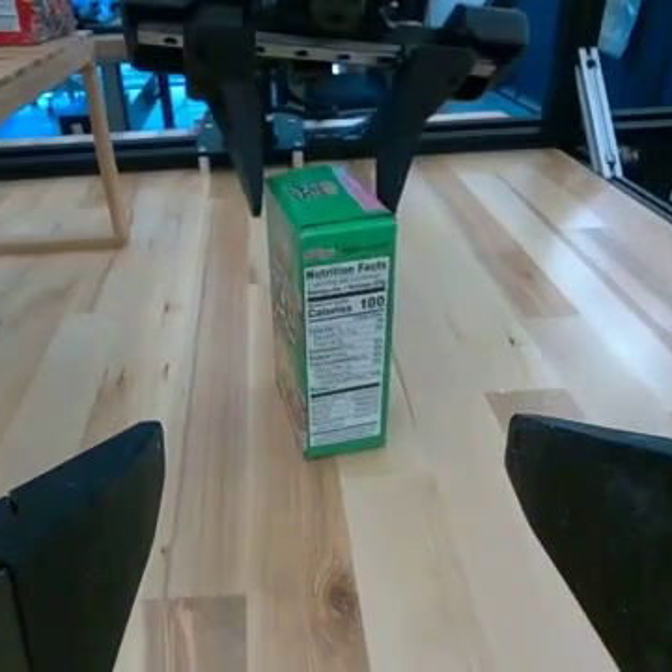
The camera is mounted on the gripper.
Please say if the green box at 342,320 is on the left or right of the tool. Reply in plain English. Measured against the claw, the green box at 342,320 lies right.
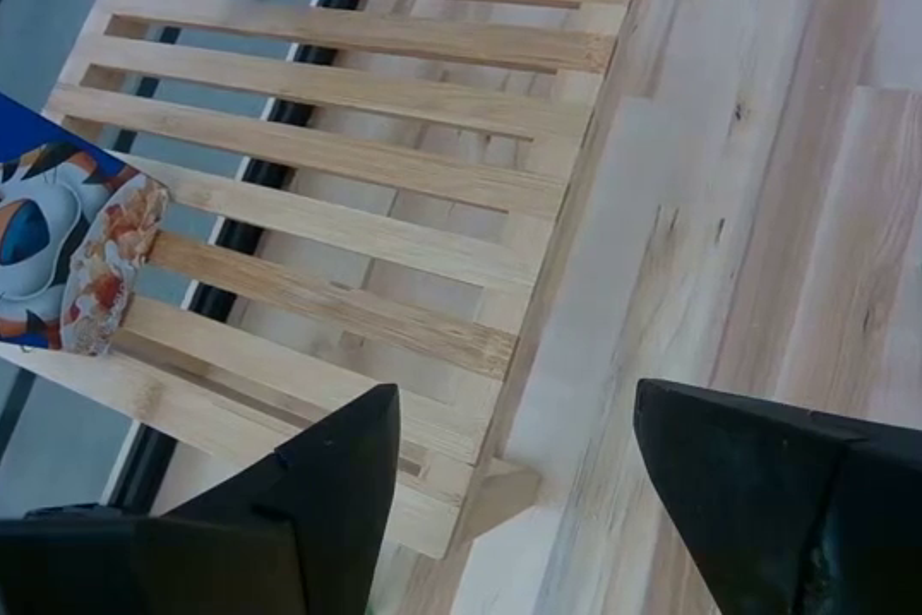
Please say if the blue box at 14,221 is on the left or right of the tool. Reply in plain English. Measured against the claw, the blue box at 14,221 lies left.
